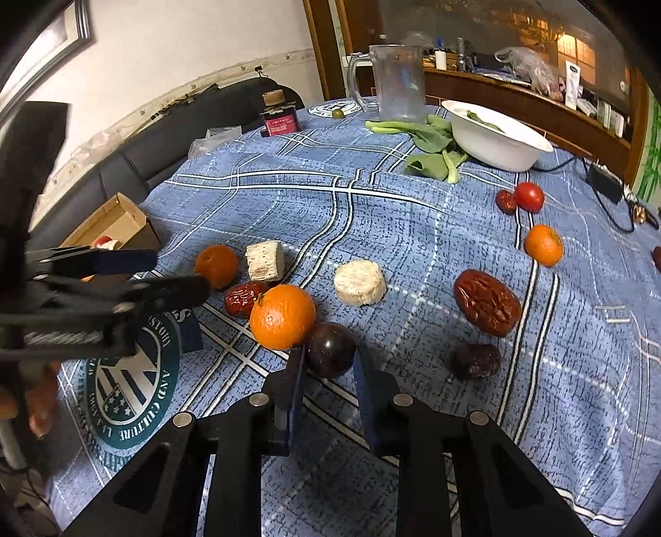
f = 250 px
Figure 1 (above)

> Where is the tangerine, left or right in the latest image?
left
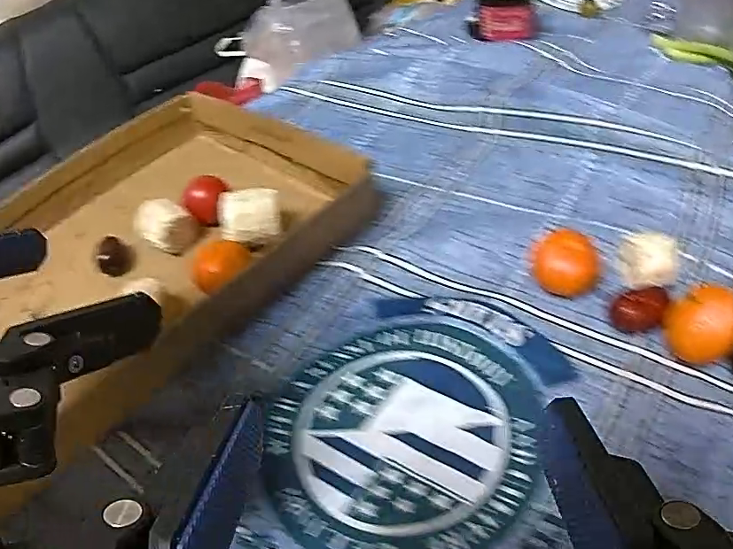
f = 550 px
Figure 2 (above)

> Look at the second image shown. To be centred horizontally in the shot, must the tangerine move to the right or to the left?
left
